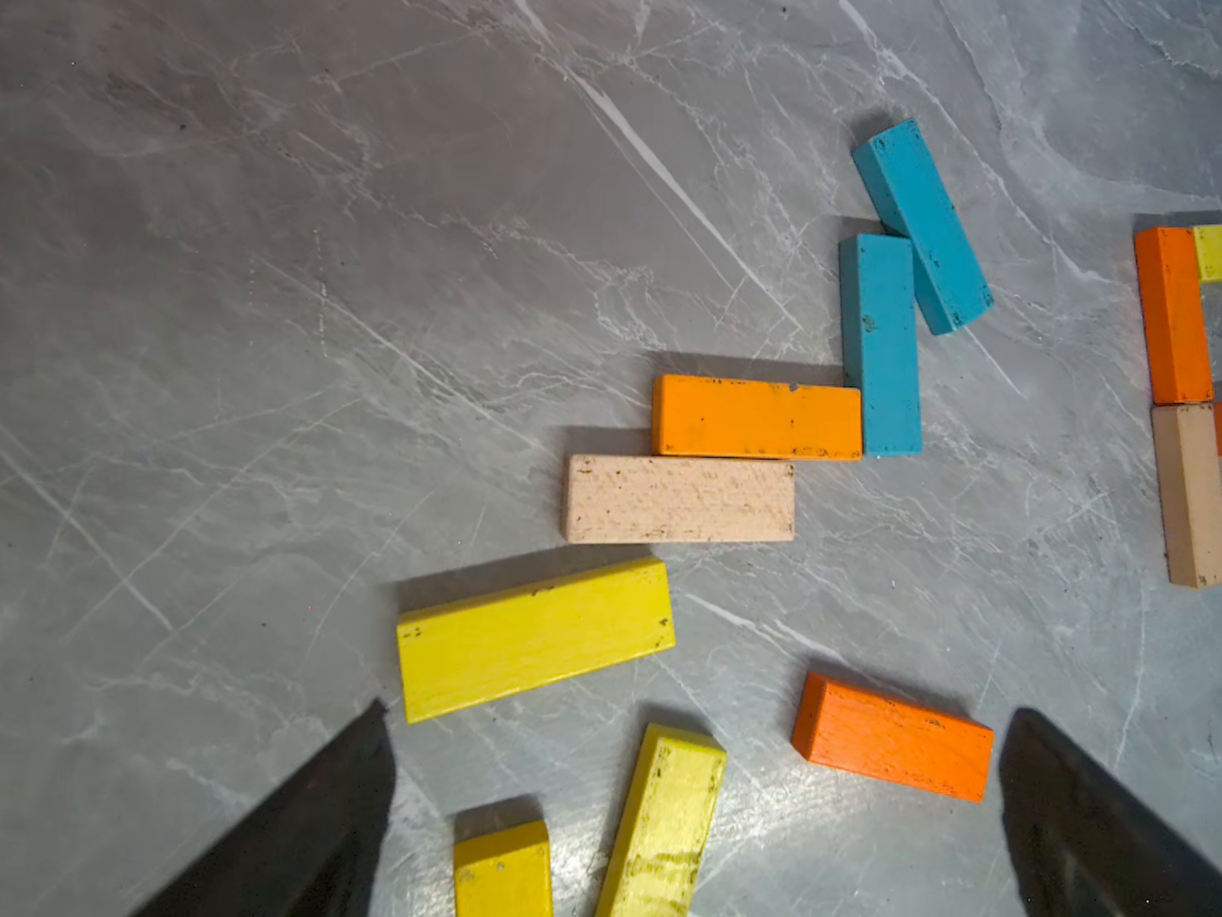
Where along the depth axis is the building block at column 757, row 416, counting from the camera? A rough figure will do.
The building block at column 757, row 416 sits about 25 centimeters away.
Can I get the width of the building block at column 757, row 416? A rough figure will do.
It measures about 3 centimeters.
